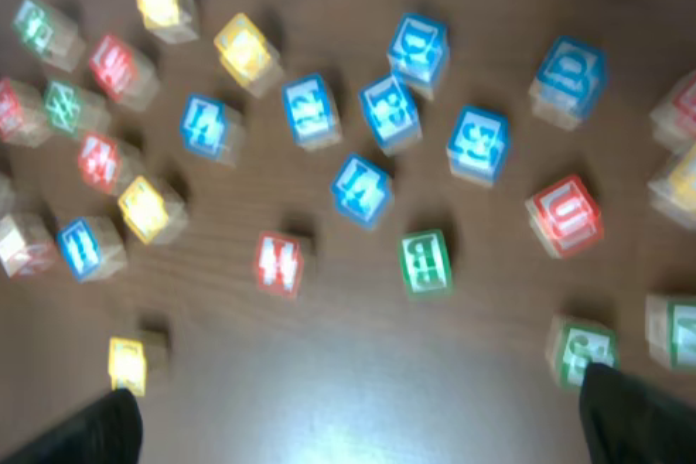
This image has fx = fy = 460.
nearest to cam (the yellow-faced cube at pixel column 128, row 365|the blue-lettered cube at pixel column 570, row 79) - the blue-lettered cube
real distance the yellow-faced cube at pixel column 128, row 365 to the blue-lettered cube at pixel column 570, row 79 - 14.4 in
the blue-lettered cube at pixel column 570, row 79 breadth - 1.5 in
